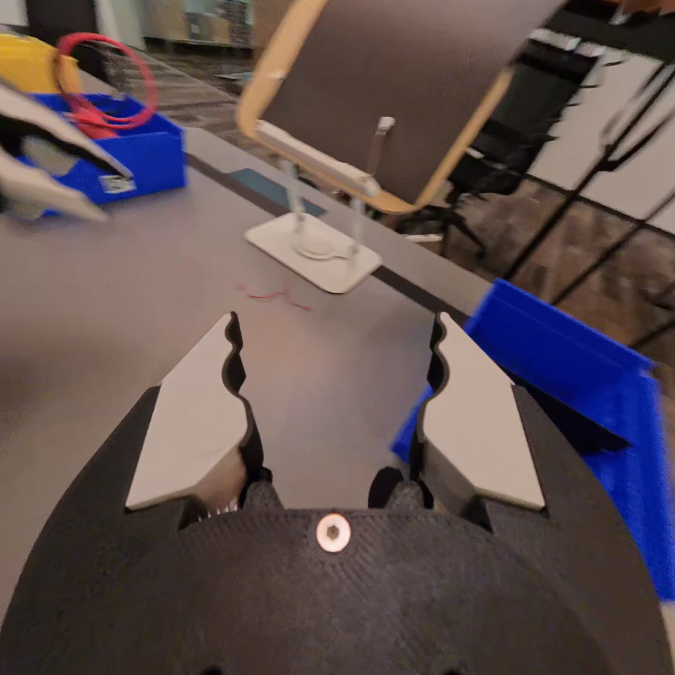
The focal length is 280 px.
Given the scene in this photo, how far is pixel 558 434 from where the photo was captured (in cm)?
7.2

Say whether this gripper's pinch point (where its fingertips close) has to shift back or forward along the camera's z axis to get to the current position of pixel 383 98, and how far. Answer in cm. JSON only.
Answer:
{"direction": "forward", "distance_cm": 22.3}

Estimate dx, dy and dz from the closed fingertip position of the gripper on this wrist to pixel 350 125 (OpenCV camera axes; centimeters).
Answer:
(1.7, -27.3, 23.3)

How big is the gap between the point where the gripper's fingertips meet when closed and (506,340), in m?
0.404

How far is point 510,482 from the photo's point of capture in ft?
0.201

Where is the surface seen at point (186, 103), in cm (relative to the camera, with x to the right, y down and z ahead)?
(-152.6, -236.8, 286.2)

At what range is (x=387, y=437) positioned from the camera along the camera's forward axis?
33.7cm

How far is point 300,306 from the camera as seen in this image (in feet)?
1.459

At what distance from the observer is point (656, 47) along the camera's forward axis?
95.1 cm

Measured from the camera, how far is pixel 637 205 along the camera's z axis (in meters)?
3.215

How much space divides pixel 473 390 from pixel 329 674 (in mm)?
70

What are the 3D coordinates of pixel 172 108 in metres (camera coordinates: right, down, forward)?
(-1.581, -2.192, 2.706)

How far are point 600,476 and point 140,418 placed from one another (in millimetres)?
426

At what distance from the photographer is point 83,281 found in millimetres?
392

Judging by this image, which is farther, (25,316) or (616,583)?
(25,316)

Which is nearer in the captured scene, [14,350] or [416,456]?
[416,456]

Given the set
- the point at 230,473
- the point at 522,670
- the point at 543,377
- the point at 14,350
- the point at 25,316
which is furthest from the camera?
the point at 543,377

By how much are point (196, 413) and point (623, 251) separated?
393.6 centimetres

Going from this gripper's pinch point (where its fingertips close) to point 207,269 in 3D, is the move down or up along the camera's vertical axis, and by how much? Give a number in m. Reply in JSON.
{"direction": "up", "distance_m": 0.094}

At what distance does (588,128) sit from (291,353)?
14.715 ft

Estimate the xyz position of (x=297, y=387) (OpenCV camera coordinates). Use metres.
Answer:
(-0.050, 0.063, 0.355)

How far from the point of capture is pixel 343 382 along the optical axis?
1.221ft

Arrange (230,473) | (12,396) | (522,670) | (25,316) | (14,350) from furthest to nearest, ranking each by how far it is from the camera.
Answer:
(25,316)
(14,350)
(12,396)
(230,473)
(522,670)

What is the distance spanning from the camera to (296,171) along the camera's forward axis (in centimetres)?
238.4

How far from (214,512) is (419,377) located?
36.7cm

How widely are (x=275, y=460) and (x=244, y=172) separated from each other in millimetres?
687

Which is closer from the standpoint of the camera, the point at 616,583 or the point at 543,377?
the point at 616,583
